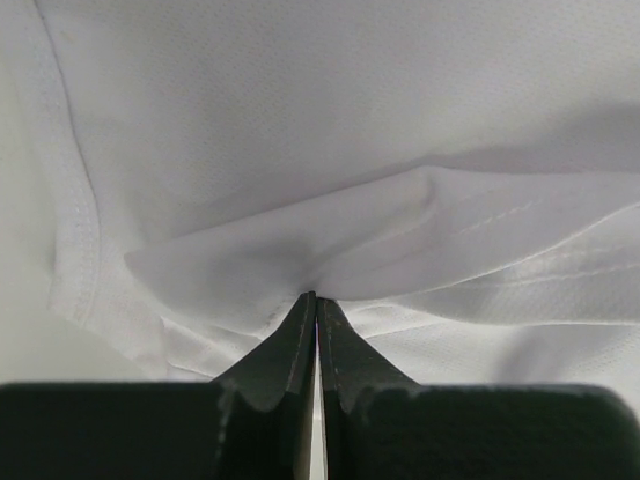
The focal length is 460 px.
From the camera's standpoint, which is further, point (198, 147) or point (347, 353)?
point (198, 147)

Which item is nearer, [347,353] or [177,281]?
[347,353]

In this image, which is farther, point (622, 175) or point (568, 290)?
point (568, 290)

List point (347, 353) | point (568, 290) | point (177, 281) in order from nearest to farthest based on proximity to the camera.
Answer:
1. point (347, 353)
2. point (568, 290)
3. point (177, 281)

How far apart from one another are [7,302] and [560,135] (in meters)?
0.215

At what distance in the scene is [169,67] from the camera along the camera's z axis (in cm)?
12.1

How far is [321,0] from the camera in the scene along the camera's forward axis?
4.05 inches

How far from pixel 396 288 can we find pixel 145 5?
0.102 metres

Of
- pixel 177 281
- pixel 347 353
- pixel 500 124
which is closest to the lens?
pixel 347 353

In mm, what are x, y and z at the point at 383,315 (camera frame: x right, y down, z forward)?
(22, 26, 154)

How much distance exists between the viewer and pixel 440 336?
0.164 meters

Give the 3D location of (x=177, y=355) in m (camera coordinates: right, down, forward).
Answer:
(-0.062, 0.050, 0.196)

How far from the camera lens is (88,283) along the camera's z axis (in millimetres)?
174

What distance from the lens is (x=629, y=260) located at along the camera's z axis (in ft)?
0.441

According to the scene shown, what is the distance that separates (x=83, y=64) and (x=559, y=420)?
5.32 inches

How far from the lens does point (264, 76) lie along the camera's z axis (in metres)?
0.118

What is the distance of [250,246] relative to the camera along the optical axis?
0.147 metres

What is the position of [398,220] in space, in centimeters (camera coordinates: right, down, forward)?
(2.3, -0.6, 13.4)

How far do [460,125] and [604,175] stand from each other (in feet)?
0.134

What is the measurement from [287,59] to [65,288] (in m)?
0.128

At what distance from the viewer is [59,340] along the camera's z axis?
210 millimetres

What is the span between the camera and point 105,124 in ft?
0.437

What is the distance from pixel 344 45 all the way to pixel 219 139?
0.144ft
